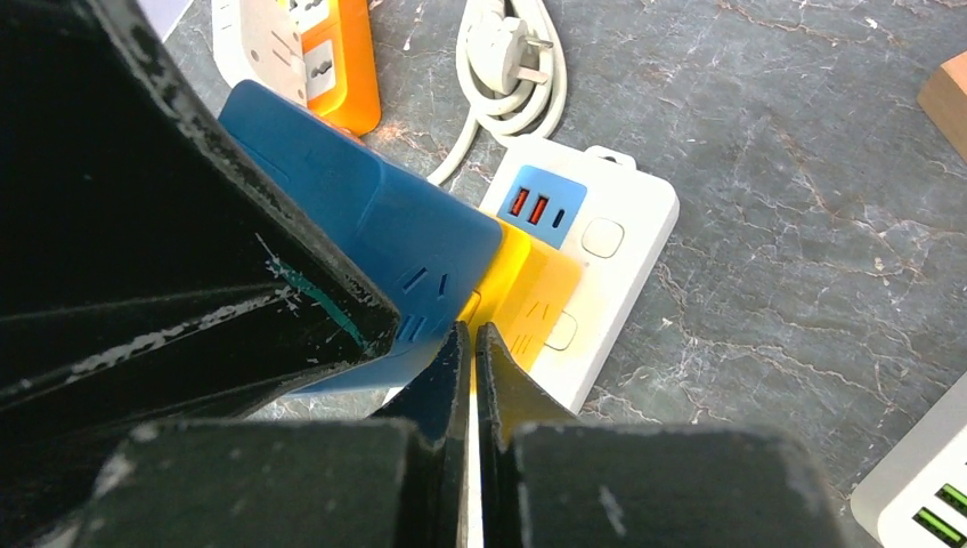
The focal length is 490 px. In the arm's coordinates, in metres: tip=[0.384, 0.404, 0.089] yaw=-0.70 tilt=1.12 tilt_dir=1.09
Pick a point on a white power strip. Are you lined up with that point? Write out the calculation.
White power strip: at (908, 501)
Going straight down, the gripper lands at: (475, 331)
Error right in the picture: about 0.116 m
Error up in the picture: about -0.050 m
Picture right, in the arm's axes = (cos(yaw), sin(yaw)) = (cos(-0.70), sin(-0.70)) = (0.765, -0.644)
Picture up, in the arm's axes = (-sin(yaw), cos(yaw)) = (0.644, 0.765)
Move = error right * picture right + error up * picture up = 0.116 * (0.765, -0.644) + (-0.050) * (0.644, 0.765) = (0.057, -0.113) m
Goal = tip + move = (0.384, 0.404) + (0.057, -0.113) = (0.441, 0.291) m
Length of the move = sqrt(0.057^2 + (-0.113)^2) = 0.127 m
Lined up (within 0.02 m)? 0.127 >= 0.02, so no
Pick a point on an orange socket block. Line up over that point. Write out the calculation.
Orange socket block: at (347, 39)
Going straight down, the gripper lands at: (475, 331)
Error right in the picture: about -0.115 m
Error up in the picture: about 0.178 m
Picture right, in the arm's axes = (cos(yaw), sin(yaw)) = (cos(-0.70), sin(-0.70)) = (0.765, -0.644)
Picture up, in the arm's axes = (-sin(yaw), cos(yaw)) = (0.644, 0.765)
Move = error right * picture right + error up * picture up = -0.115 * (0.765, -0.644) + 0.178 * (0.644, 0.765) = (0.027, 0.210) m
Goal = tip + move = (0.384, 0.404) + (0.027, 0.210) = (0.411, 0.614) m
Length of the move = sqrt(0.027^2 + 0.210^2) = 0.212 m
Lined up already (within 0.02 m)? 0.212 >= 0.02, so no
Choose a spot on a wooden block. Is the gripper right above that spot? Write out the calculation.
Wooden block: at (941, 99)
Going straight down, the gripper lands at: (475, 331)
Error right in the picture: about 0.146 m
Error up in the picture: about 0.083 m
Picture right, in the arm's axes = (cos(yaw), sin(yaw)) = (cos(-0.70), sin(-0.70)) = (0.765, -0.644)
Picture up, in the arm's axes = (-sin(yaw), cos(yaw)) = (0.644, 0.765)
Move = error right * picture right + error up * picture up = 0.146 * (0.765, -0.644) + 0.083 * (0.644, 0.765) = (0.165, -0.031) m
Goal = tip + move = (0.384, 0.404) + (0.165, -0.031) = (0.549, 0.373) m
Length of the move = sqrt(0.165^2 + (-0.031)^2) = 0.168 m
Lined up (within 0.02 m)? 0.168 >= 0.02, so no
